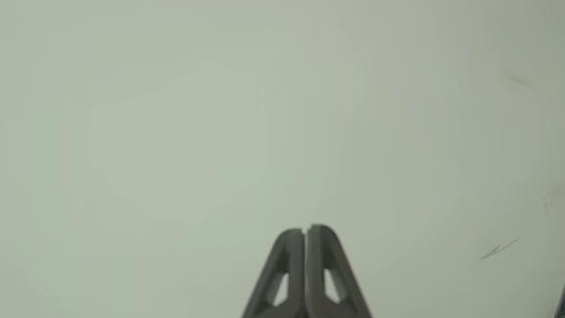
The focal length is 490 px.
### Depth estimate for the point at x=276, y=36, please.
Around 53.3 cm.

### Depth estimate for the point at x=68, y=82, please.
Around 54.1 cm.

### Depth estimate for the point at x=342, y=202, please.
Around 64.1 cm.

### Depth estimate for the point at x=85, y=129, please.
Around 56.9 cm.

